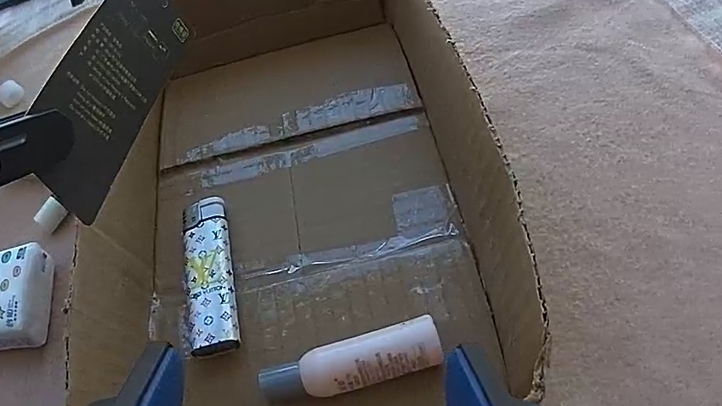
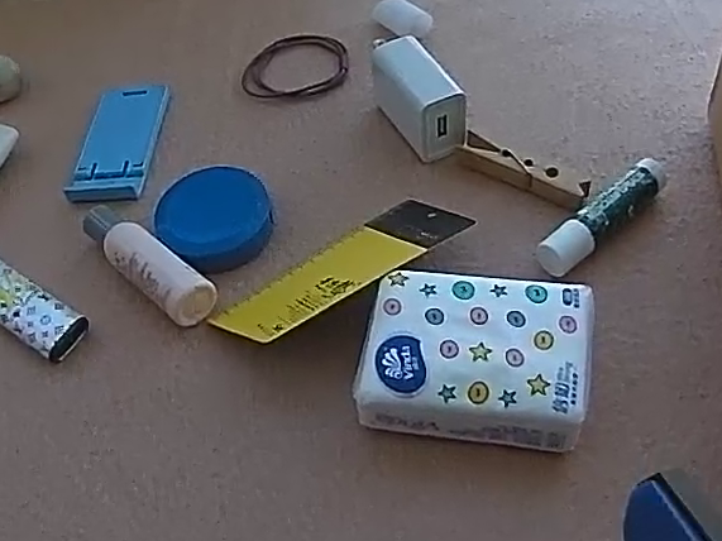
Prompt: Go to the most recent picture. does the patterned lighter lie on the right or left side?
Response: left

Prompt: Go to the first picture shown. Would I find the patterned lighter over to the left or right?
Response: left

